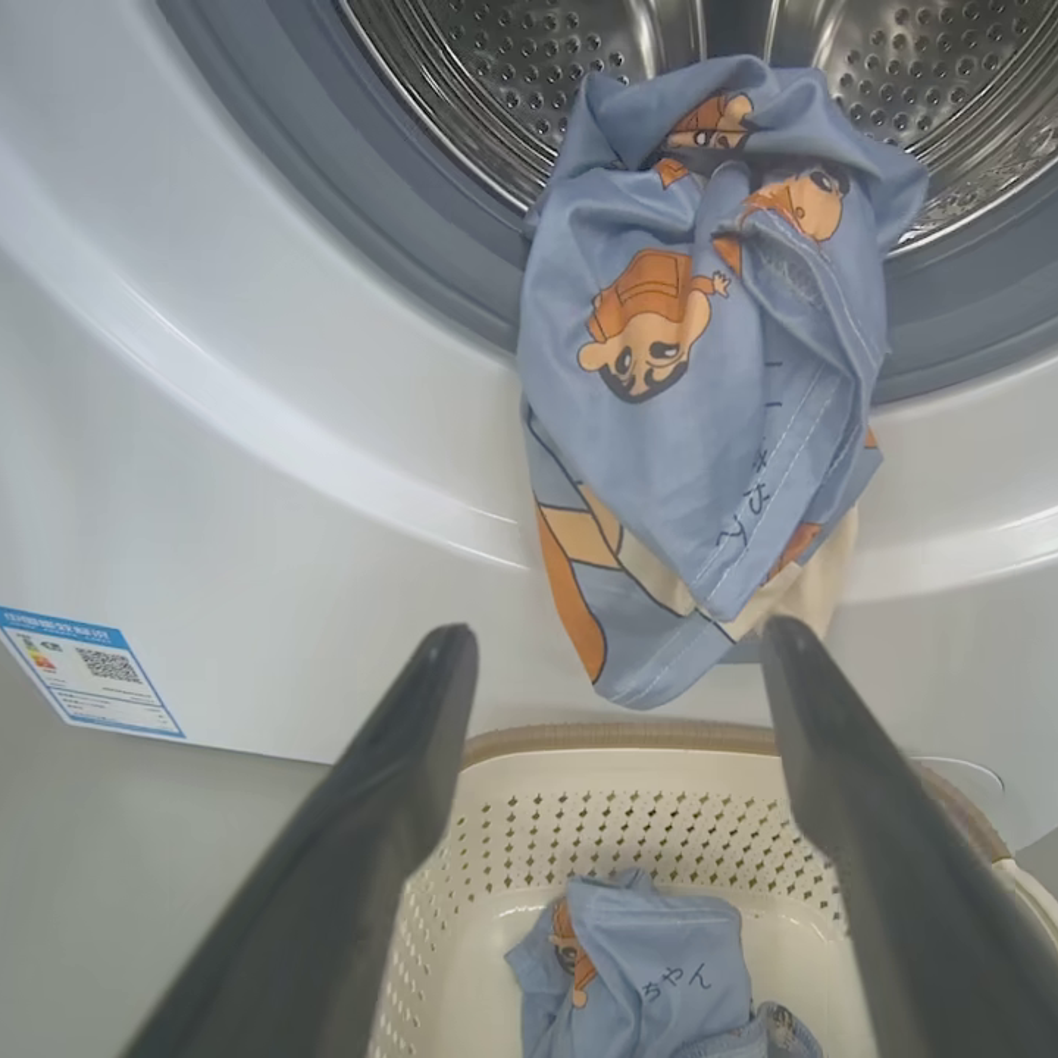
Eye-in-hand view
Tell me the coordinates of the small blue label in the camera's frame of reference, where the axes are x right, y down, z forward, in cm. (-26.3, 6.8, 33.7)
